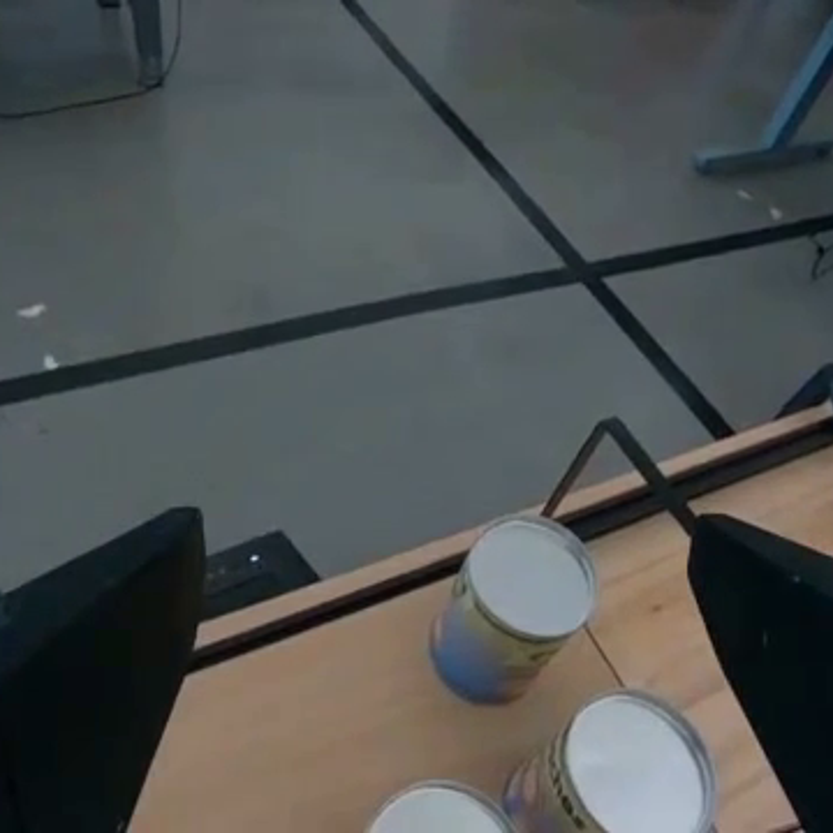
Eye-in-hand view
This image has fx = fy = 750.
Does the can at (521, 602) fit in 10 centimetres of space side to side? Answer: yes
Say the depth of the can at (521, 602). Reply in plain English. Answer: The can at (521, 602) appears at a camera distance of 36.5 centimetres.
